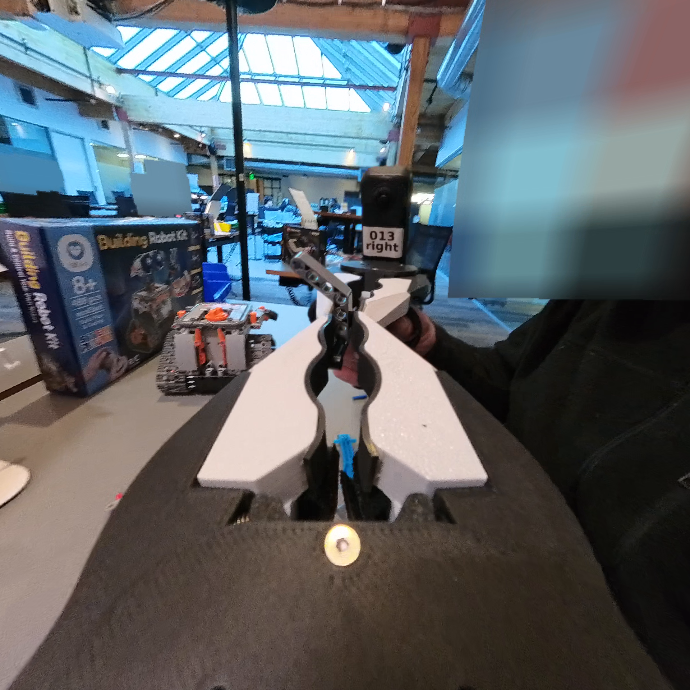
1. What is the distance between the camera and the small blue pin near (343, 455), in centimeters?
Roughly 33.6 cm from the viewpoint.
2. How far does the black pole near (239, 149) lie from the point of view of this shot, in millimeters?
Around 1488 mm.
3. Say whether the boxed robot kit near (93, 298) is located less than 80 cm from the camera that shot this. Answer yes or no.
Yes
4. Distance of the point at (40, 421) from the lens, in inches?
Roughly 14.0 in.
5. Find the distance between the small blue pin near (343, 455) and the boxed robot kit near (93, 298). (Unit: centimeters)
38.8 cm
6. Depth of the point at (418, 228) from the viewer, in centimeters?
269.0 cm.
